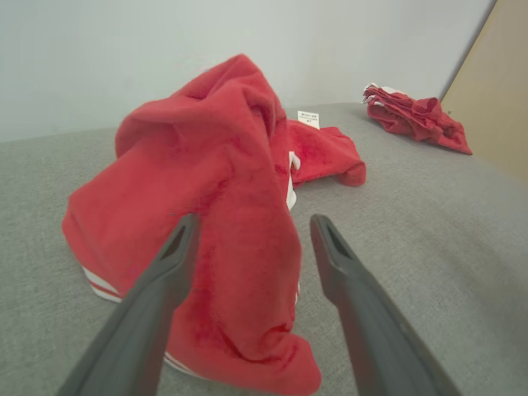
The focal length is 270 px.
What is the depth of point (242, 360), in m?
0.117
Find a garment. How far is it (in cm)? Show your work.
Location: (414, 118)
Edge pixels: (413, 138), (424, 99)
Size in the image = √((424 - 413)² + (138 - 99)²) = 41 px
Actual size ≈ 6.3 cm
Depth = focal length × actual size / size in the image = 270 × 6.3 / 41 = 41.5 cm
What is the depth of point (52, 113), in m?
0.429
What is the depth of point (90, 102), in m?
0.450
